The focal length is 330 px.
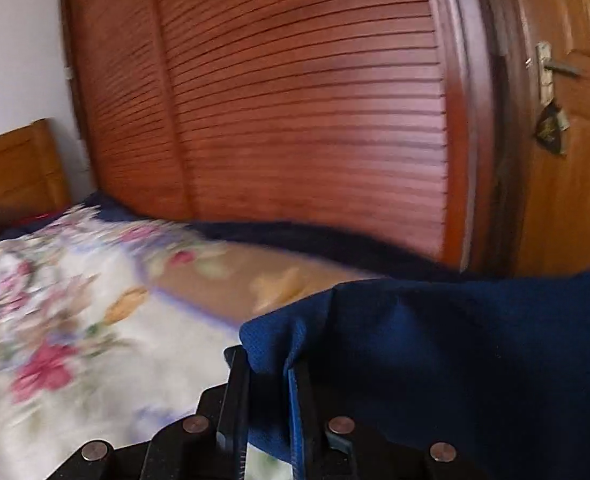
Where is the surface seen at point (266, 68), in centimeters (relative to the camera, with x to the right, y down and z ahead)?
(-4.7, -32.6, 56.9)

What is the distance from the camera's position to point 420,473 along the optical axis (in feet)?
0.19

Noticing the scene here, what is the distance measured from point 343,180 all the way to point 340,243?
11.4 cm

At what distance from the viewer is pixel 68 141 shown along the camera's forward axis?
4.653 ft

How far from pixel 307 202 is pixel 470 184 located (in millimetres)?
307

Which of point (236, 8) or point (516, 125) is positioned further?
point (516, 125)

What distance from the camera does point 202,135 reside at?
2.462 ft

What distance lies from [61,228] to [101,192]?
0.28 m

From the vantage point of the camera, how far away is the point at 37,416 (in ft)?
0.92

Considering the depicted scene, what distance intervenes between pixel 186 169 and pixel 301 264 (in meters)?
0.52

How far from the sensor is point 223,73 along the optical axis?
63.0cm

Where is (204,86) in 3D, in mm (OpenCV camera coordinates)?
(-197, -356, 679)

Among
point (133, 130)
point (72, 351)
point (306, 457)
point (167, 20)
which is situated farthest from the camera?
point (133, 130)

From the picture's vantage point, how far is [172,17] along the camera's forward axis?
2.127ft

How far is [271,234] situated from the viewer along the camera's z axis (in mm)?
590

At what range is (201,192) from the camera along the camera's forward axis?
0.83 m

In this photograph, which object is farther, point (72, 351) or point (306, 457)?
point (72, 351)

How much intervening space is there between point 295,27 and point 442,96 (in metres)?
0.28

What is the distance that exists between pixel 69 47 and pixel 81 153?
64.1cm

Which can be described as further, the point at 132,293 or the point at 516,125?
the point at 516,125

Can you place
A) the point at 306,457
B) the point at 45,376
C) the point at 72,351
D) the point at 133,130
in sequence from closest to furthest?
the point at 306,457, the point at 45,376, the point at 72,351, the point at 133,130

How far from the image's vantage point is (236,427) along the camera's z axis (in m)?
0.07

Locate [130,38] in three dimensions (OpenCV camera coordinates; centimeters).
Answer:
(-47.7, -63.5, 78.5)
